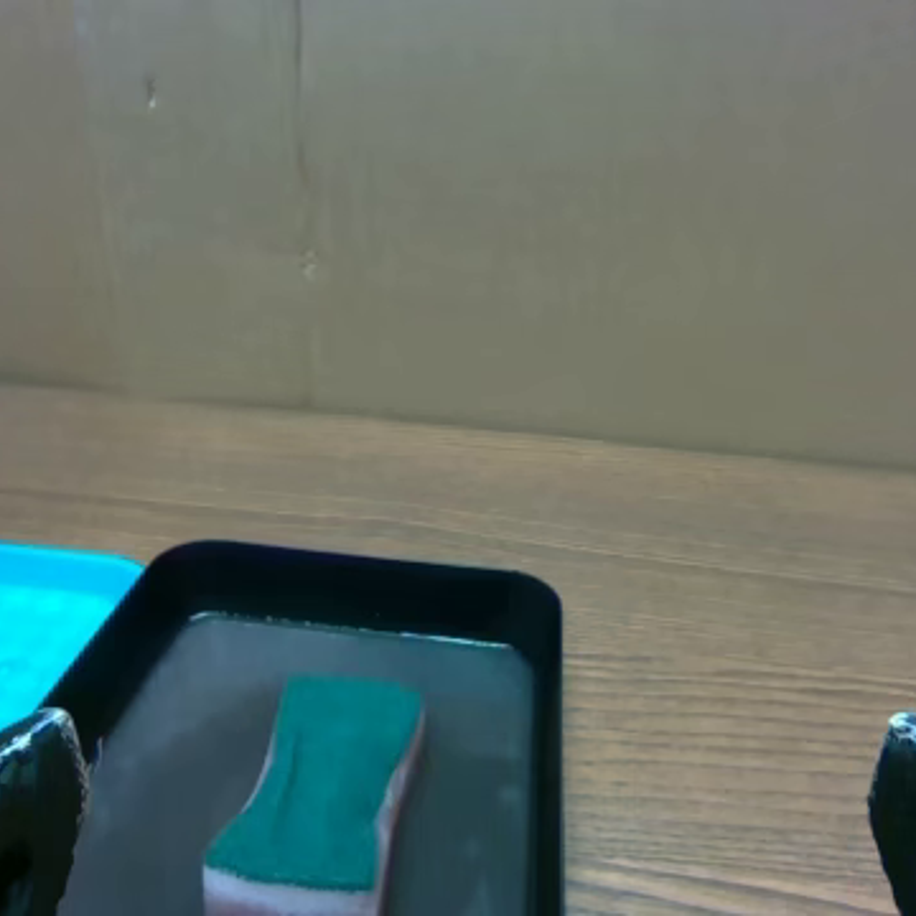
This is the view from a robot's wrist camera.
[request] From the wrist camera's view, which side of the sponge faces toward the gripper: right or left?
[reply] right
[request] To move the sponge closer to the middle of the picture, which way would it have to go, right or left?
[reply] right
